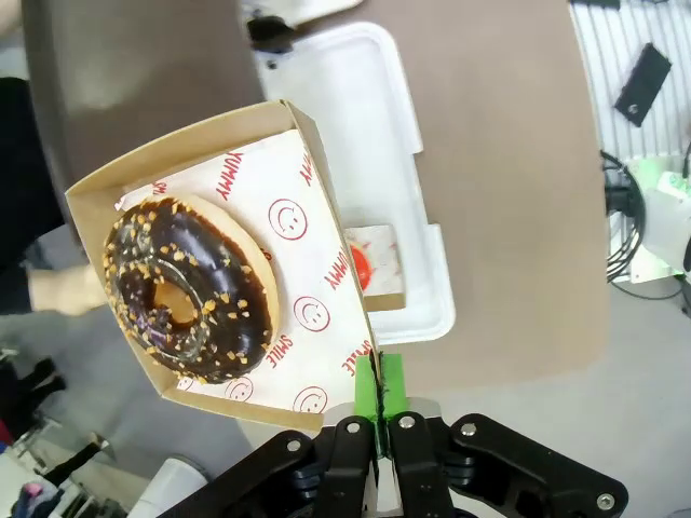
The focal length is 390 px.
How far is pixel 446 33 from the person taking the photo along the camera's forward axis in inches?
17.04

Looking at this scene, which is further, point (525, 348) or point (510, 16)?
point (525, 348)

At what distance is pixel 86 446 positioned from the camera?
7.132 ft

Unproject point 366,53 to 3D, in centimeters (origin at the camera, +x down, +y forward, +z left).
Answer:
(-27.2, 44.7, -3.5)

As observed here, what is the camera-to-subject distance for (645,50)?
17.48 inches

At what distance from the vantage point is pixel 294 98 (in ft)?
1.567

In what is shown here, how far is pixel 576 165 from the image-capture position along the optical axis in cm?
46.6

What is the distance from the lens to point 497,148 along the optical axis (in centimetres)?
48.0

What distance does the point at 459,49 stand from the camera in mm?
439

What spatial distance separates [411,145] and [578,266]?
31.1cm

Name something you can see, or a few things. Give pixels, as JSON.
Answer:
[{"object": "chocolate donut", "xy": [190, 287]}, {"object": "box", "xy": [313, 271]}]

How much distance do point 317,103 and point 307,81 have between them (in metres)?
0.032

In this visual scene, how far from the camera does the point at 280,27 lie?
1.437 ft

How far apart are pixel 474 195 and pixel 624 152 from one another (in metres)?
0.352

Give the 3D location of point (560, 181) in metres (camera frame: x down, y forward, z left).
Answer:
(-0.119, 0.479, -0.310)

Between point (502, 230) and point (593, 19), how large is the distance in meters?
0.446
